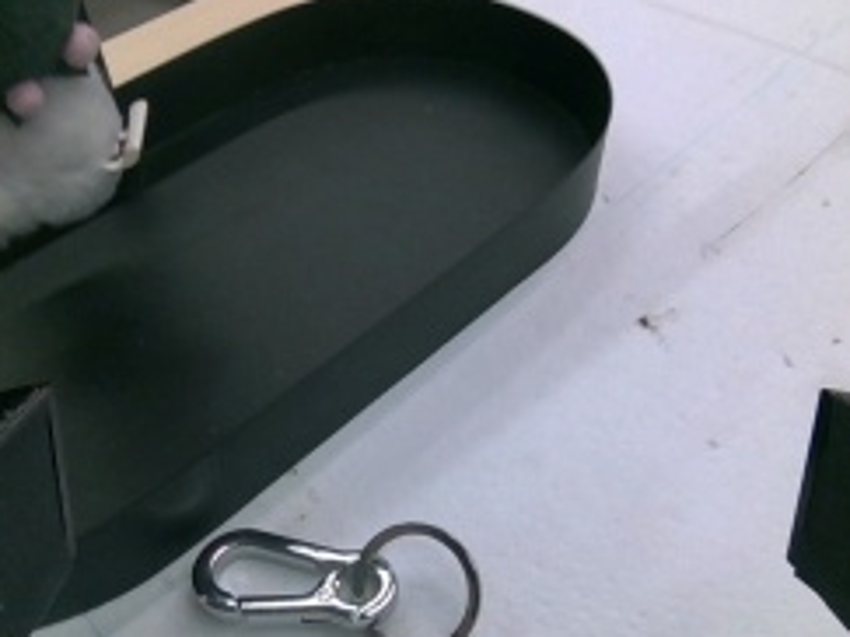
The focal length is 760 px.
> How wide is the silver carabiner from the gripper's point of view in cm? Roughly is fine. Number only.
2
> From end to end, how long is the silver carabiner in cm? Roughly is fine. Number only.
5
